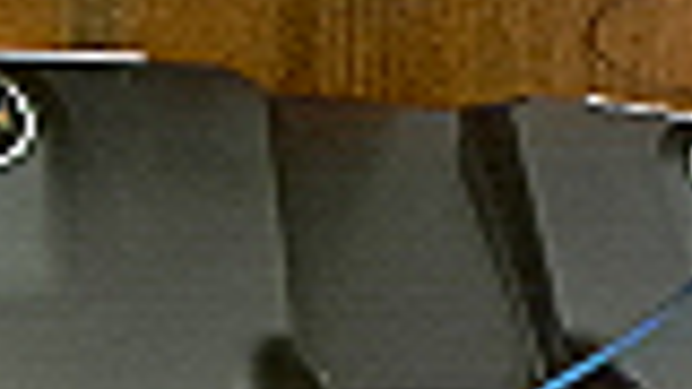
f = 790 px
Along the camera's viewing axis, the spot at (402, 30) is 941 mm out.
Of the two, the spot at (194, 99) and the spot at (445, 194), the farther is the spot at (445, 194).
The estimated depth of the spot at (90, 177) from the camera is 445 mm.
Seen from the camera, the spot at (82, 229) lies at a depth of 431 mm.
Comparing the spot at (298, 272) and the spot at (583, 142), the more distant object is the spot at (583, 142).
